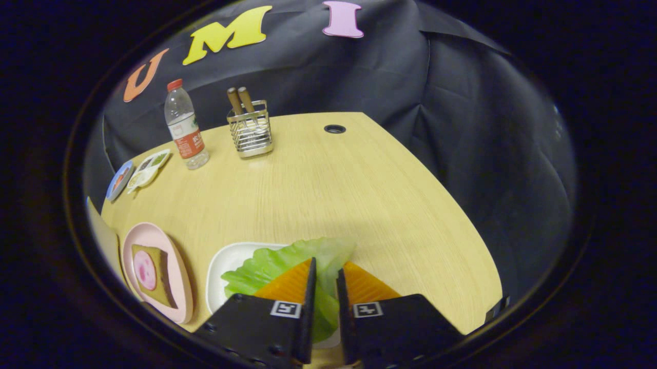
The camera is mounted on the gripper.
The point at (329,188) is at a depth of 0.257 m.
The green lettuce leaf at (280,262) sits 0.140 m from the camera.
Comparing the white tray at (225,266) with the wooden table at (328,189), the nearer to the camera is the white tray.
